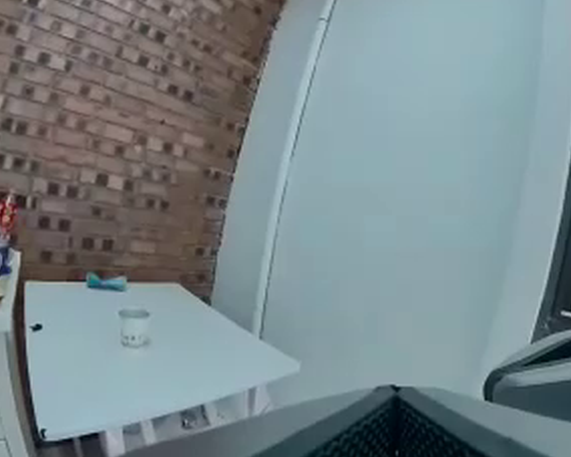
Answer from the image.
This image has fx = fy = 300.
estimated depth of pixel (234, 79)	147.8 cm
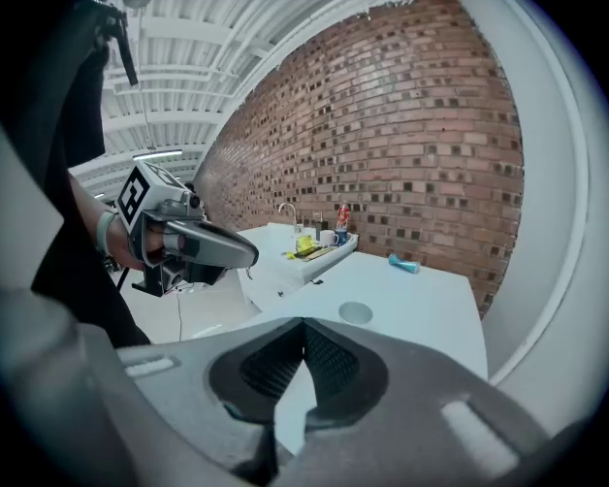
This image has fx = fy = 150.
estimated depth of pixel (293, 220)	132.0 cm
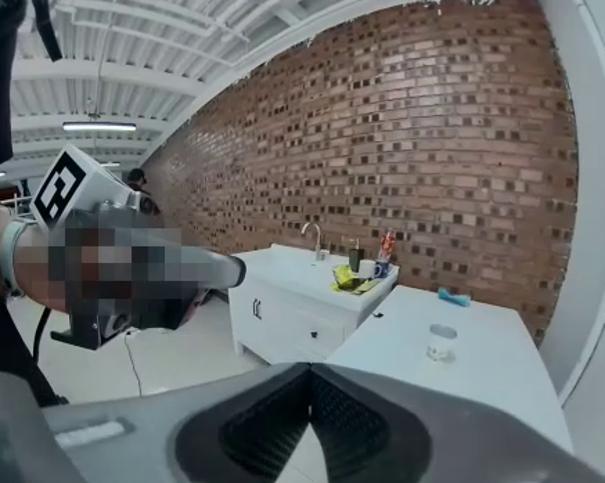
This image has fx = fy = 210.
estimated depth of pixel (381, 276)	101.5 cm
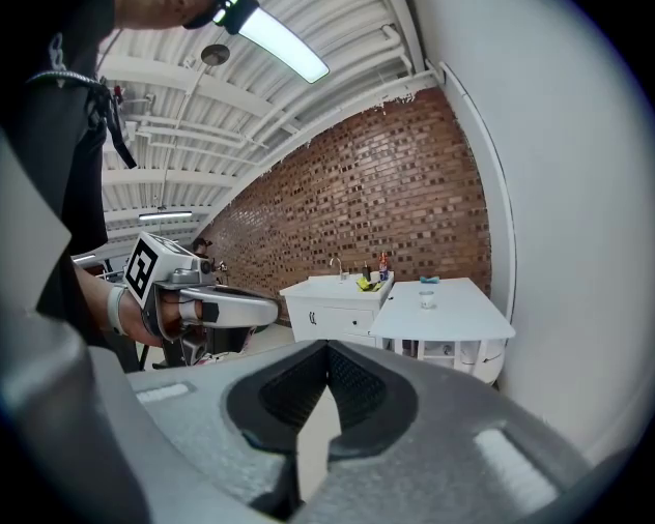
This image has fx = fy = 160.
estimated depth of pixel (339, 320)	124.2 cm
